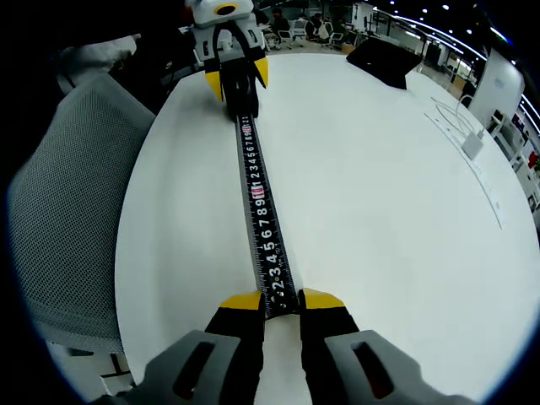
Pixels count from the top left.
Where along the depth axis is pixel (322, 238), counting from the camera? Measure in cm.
About 14.7 cm from the camera.
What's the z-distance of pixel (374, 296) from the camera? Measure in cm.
Approximately 11.9 cm.
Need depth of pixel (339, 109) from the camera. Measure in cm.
Close to 24.5 cm.
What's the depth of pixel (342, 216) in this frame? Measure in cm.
About 15.6 cm from the camera.
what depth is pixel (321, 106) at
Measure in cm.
About 24.8 cm.
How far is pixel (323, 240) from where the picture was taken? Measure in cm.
It's roughly 14.6 cm from the lens.
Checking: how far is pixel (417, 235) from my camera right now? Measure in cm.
Around 14.0 cm.
